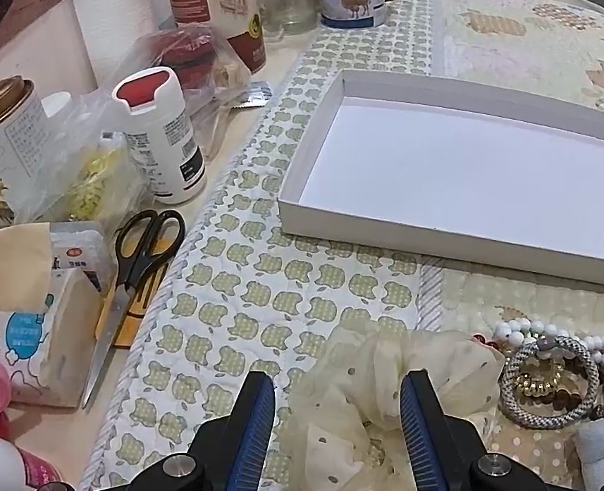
* **camera proximity the cream scrunchie at (374,446) vs the surface at (192,255):** The cream scrunchie at (374,446).
* **camera proximity the surface at (74,63) vs the surface at (170,409):** The surface at (170,409).
* **camera proximity the surface at (447,175) vs the surface at (445,315):** The surface at (445,315).
* **camera proximity the surface at (390,238) vs the surface at (114,459):** The surface at (114,459).
